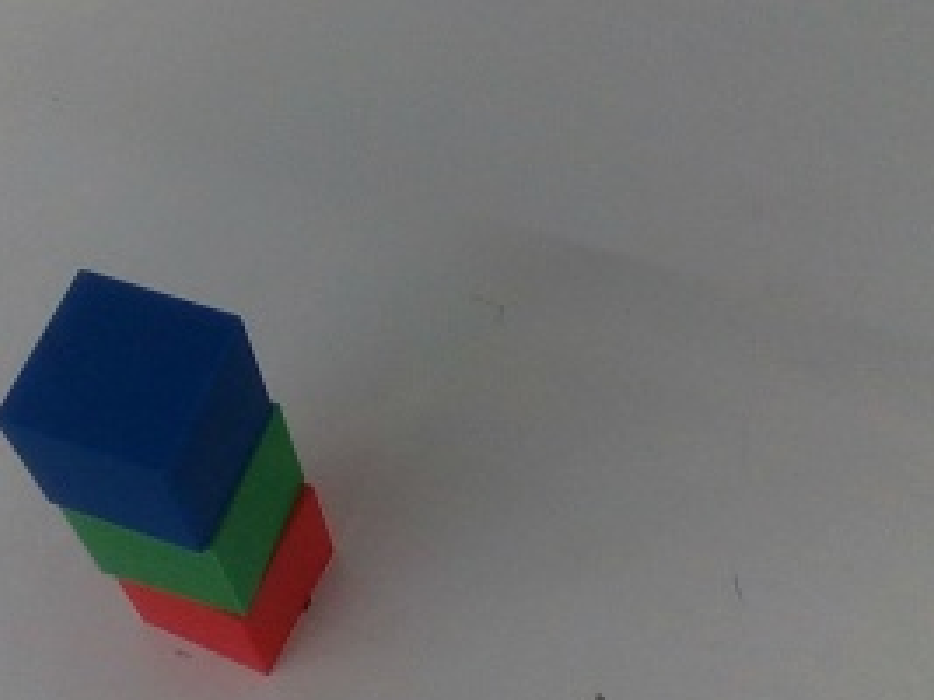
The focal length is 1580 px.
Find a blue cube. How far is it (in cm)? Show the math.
Position in the image: (134, 414)
Endpoints: (24, 368), (252, 447)
Size in pixels = √((252 − 24)² + (447 − 368)²) = 241 px
Physical size ≈ 6.5 cm
Depth = focal length × physical size ÷ size in pixels = 1580 × 6.5 ÷ 241 = 42.6 cm
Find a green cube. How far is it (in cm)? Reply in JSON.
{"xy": [211, 575], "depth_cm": 45.6}
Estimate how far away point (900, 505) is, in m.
0.532
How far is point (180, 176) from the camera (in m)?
0.627
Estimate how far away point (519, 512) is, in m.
0.547
